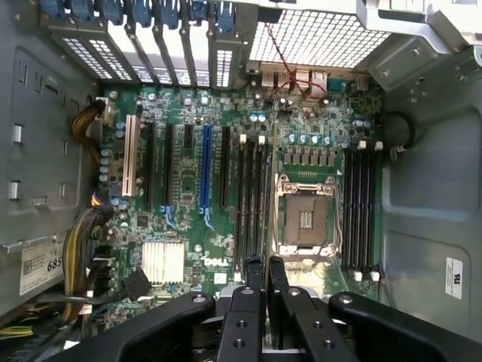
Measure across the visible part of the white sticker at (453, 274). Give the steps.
Physical size ≈ 3.0 cm
Edges: (453, 295), (454, 258)
Size in the image = √((454 − 453)² + (295 − 258)²) = 37 px
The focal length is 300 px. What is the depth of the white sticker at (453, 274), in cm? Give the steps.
Depth = focal length × physical size ÷ size in the image = 300 × 3.0 ÷ 37 = 24.3 cm
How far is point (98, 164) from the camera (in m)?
0.321
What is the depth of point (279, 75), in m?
0.326
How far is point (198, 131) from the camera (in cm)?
33.2
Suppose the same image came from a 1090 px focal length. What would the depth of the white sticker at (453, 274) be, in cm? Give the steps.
Depth = focal length × physical size ÷ size in the image = 1090 × 3.0 ÷ 37 = 88.4 cm
